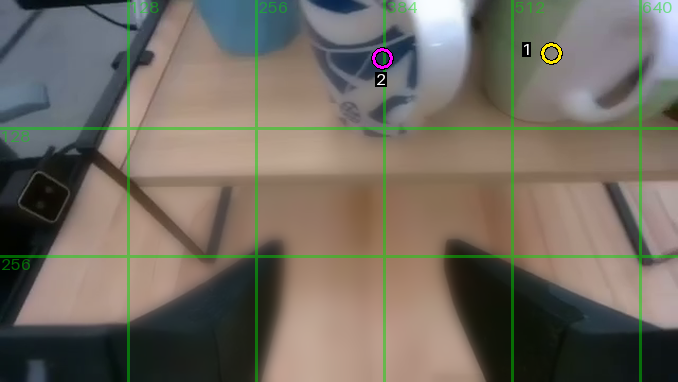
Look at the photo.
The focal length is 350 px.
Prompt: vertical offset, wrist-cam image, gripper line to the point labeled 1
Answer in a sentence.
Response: In the tool frame, the point labeled 1's up/down displacement from the approach line is 2.4 in up.

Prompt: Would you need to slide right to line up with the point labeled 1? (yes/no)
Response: Yes

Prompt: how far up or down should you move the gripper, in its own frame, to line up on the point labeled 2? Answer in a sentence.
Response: Seen from the wrist camera, the point labeled 2 sits off the gripper axis vertically, at 2.3 in up.

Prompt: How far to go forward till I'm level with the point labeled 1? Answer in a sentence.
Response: Depth-wise, along the approach, the point labeled 1 lies in front of the fingers by 2.8 in.

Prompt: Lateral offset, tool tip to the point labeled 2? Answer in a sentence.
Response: Taken left-right from the claw, the point labeled 2 is located 0.4 in right.

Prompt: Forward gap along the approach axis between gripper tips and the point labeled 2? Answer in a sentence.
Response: The approach depth from the fingertips to the point labeled 2 is about 2.5 in.

